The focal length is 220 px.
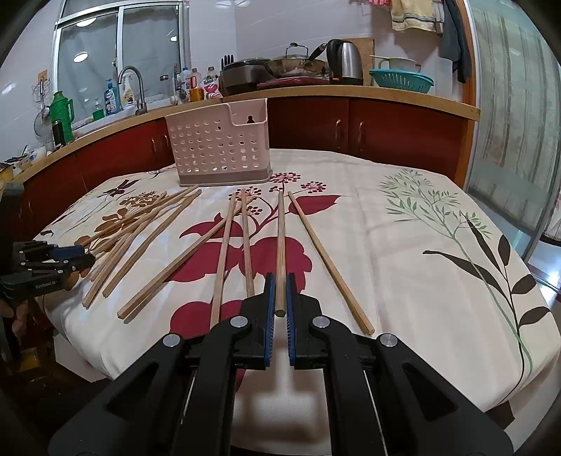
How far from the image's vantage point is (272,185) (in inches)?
14.55

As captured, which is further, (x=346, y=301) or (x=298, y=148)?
(x=298, y=148)

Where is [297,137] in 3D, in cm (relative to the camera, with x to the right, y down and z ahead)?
(6.4, -34.9, 80.4)

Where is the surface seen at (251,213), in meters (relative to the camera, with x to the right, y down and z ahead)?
(-0.041, -0.017, 0.291)

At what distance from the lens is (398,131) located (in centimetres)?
54.6

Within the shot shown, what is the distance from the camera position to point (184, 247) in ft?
0.766

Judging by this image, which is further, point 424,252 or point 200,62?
point 200,62

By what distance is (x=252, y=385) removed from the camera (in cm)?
11.0

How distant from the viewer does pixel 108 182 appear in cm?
54.1

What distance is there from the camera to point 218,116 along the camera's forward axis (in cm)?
31.3

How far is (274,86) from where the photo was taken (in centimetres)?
87.7

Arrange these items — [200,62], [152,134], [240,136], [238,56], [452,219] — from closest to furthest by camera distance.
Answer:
1. [452,219]
2. [240,136]
3. [152,134]
4. [200,62]
5. [238,56]

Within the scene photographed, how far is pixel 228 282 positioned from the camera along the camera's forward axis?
7.50 inches

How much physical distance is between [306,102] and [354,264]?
2.301 ft

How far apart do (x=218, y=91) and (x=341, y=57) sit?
854 mm

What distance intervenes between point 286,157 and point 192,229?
0.339m

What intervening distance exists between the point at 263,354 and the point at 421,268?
0.188 metres

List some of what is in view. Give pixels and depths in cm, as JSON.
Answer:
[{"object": "holder", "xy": [221, 154], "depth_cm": 35.3}]
